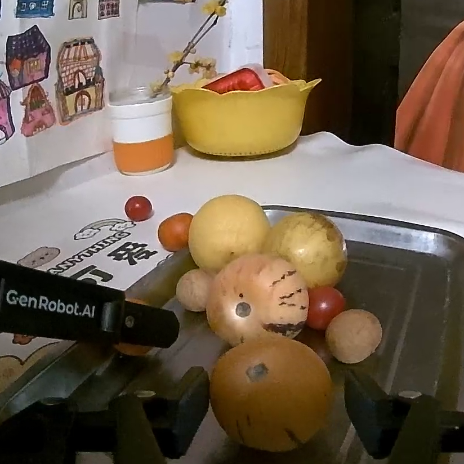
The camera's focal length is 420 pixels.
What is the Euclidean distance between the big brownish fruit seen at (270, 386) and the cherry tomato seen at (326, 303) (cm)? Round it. 10
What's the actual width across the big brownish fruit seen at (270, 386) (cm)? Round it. 4
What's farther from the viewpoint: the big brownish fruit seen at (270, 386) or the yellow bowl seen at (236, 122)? yellow bowl
